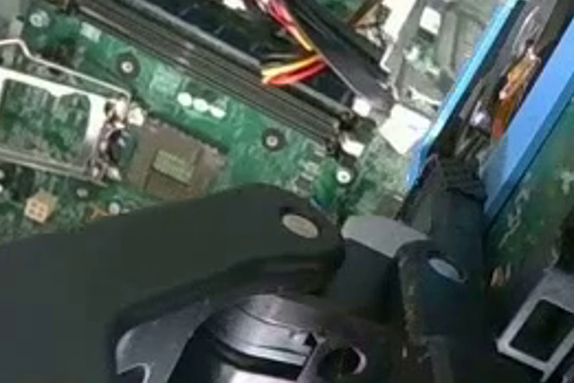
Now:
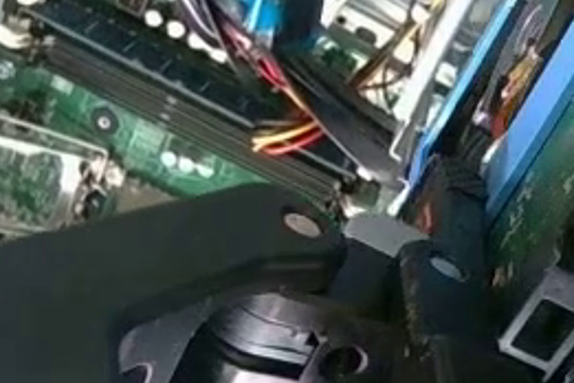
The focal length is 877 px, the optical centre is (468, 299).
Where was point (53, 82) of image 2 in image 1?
[83, 30]
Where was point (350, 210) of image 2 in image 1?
[348, 145]
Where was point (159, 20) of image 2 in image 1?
out of view
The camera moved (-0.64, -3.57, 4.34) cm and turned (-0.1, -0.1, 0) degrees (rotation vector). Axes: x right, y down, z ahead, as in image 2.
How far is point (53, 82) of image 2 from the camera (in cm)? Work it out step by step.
In image 1: (83, 30)
Lens distortion: small
Corrected for the turn = (83, 30) rotated by (0.1, 0.1, 0) degrees = (85, 29)
Disparity in y = 29 - 82 = -53 px
Pixels from centre = 29 - 299 = -270 px
Depth = (focal length * move down - pixels from centre * move ahead) / disparity = (877 * (-3.57) - (-270) * 4.34) / (-53) = (-3130.89 - (-1171.8)) / (-53) = -1959.09 / (-53) = 37.0 cm
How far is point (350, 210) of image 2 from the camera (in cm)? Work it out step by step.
In image 1: (348, 145)
Lens distortion: small
Corrected for the turn = (348, 145) rotated by (0.1, 0.1, 0) degrees = (350, 143)
Disparity in y = 143 - 210 = -67 px
Pixels from centre = 143 - 299 = -156 px
Depth = (focal length * move down - pixels from centre * move ahead) / disparity = (877 * (-3.57) - (-156) * 4.34) / (-67) = (-3130.89 - (-677.04)) / (-67) = -2453.85 / (-67) = 36.6 cm
